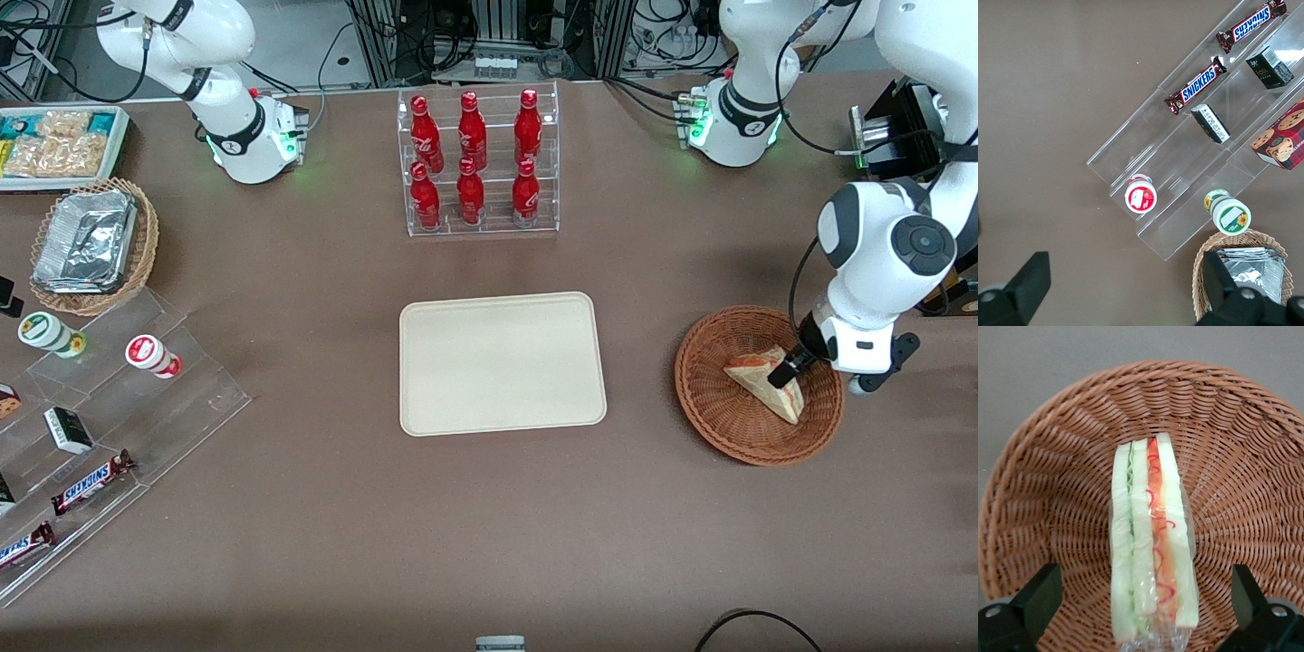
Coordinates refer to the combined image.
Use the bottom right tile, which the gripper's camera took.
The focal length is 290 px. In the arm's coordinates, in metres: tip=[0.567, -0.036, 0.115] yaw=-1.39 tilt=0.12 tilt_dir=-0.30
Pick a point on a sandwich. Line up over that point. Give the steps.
Sandwich: pixel (1151, 539)
Spot straight below the gripper: (1148, 565)
Offset right in the image ≈ 0.001 m
Offset up in the image ≈ 0.012 m
Image right, in the arm's axes = (cos(yaw), sin(yaw)) = (cos(-1.39), sin(-1.39)) = (0.180, -0.984)
Image up, in the arm's axes = (-sin(yaw), cos(yaw)) = (0.984, 0.180)
Move = offset right × image right + offset up × image up = 0.001 × (0.180, -0.984) + 0.012 × (0.984, 0.180) = (0.012, 0.001) m
Goal = tip + move = (0.567, -0.036) + (0.012, 0.001) = (0.579, -0.035) m
Length of the move = √(0.012² + 0.001²) = 0.012 m
Already lined up (within 0.02 m)? 0.012 < 0.02, so yes
